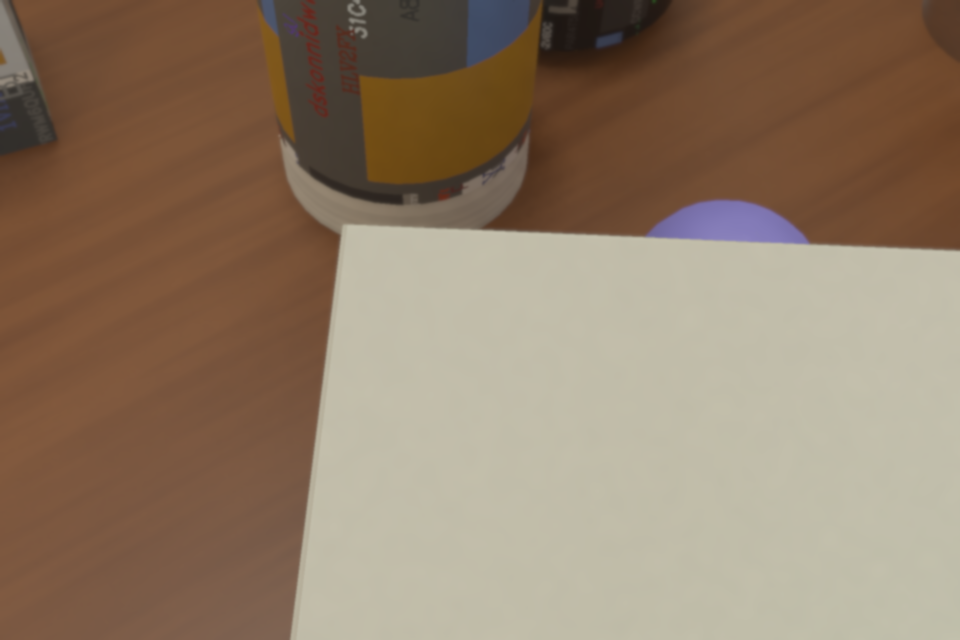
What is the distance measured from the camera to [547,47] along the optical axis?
0.28m

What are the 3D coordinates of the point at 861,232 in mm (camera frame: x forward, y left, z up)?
(259, -88, 20)

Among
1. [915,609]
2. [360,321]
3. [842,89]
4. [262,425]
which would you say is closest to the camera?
[915,609]

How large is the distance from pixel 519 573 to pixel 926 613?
0.05 m

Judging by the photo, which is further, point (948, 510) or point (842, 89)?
point (842, 89)

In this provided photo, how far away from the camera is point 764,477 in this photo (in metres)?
0.14

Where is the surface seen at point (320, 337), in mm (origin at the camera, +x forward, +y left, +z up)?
(239, 34, -4)

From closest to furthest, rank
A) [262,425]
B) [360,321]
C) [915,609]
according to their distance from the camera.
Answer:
[915,609]
[360,321]
[262,425]

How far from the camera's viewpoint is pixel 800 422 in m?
0.15

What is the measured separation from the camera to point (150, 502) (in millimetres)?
217

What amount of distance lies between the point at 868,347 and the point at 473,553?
63mm

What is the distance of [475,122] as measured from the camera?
0.23 metres

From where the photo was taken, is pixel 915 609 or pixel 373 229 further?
pixel 373 229

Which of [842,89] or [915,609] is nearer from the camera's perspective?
[915,609]

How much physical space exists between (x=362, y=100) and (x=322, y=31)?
1.6cm

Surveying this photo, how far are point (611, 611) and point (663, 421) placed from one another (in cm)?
2.7

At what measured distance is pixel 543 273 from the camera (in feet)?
0.53

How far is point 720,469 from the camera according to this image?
146 millimetres

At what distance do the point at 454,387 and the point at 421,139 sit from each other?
0.279 ft

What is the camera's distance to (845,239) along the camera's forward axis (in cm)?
25.7

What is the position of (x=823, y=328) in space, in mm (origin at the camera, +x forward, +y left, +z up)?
(159, -48, -1)

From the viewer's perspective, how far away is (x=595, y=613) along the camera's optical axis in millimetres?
135
